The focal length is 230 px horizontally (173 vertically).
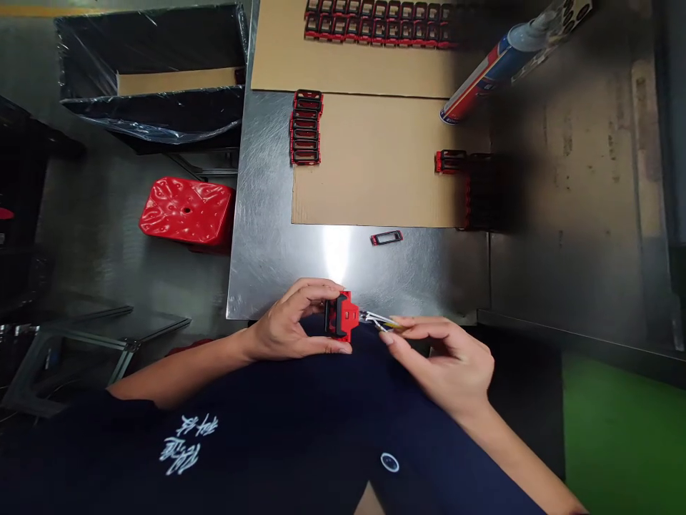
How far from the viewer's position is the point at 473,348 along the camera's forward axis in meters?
0.222

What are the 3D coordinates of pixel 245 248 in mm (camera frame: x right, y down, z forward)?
(-217, -26, 478)

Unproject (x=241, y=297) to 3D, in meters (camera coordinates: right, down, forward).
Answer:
(-0.224, 0.119, 0.478)

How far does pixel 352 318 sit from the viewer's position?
0.234m

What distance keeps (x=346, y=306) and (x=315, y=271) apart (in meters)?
0.270

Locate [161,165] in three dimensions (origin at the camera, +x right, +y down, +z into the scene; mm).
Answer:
(-993, -673, 1100)

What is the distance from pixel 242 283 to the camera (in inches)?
18.85

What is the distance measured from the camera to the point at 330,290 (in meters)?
0.228

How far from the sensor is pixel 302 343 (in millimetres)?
228

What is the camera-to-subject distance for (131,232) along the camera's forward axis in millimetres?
1153

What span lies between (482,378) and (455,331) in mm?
55

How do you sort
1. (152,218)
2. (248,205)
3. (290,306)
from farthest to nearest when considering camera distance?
(152,218) > (248,205) > (290,306)

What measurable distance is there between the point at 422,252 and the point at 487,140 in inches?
14.59

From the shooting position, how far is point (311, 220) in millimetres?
494

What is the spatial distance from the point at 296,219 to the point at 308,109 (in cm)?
32.8

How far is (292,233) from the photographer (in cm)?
48.6

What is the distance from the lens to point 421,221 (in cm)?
53.0

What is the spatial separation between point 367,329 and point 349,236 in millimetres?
303

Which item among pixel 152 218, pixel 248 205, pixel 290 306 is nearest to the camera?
pixel 290 306

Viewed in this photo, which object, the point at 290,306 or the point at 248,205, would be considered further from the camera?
the point at 248,205

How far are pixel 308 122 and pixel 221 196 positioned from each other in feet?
1.606

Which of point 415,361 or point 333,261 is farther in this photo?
point 333,261
